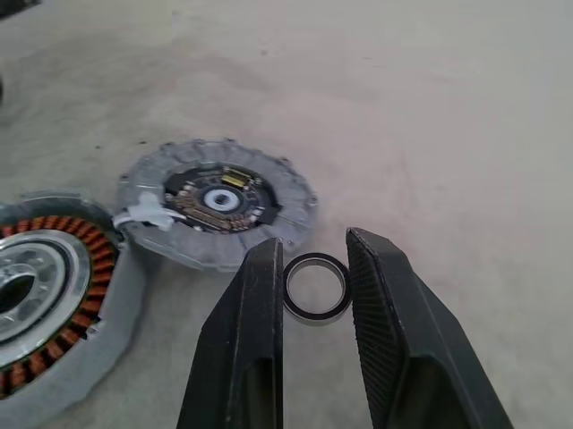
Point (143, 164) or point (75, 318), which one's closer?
Point (75, 318)
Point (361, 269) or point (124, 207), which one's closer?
Point (361, 269)
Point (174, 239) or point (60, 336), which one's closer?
Point (60, 336)
